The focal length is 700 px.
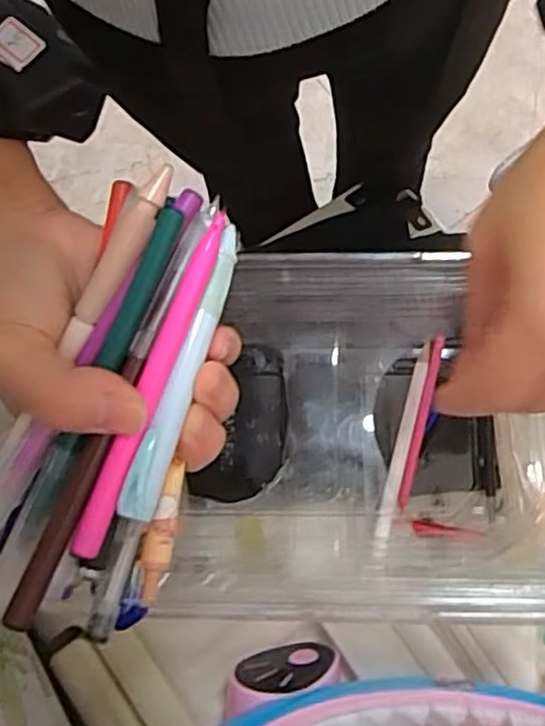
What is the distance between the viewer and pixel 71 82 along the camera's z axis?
25.8 cm

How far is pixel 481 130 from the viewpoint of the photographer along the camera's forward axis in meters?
1.14

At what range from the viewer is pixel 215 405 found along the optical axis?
0.25 meters

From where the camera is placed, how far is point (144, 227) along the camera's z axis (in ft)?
0.81

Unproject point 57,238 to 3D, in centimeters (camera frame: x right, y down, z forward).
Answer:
(-8.0, -4.9, 26.5)

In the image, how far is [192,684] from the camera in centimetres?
38.5

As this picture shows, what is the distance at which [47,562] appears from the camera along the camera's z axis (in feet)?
0.75

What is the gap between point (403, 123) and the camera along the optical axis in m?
0.71

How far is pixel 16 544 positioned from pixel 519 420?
0.739ft

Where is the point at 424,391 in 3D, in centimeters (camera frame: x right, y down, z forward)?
(7.9, 1.2, 36.1)

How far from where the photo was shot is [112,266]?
24.8 centimetres

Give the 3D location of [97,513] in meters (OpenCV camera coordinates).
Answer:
(-0.054, 0.045, 0.232)

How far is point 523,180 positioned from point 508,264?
0.03 metres

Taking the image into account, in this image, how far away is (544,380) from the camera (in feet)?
0.71
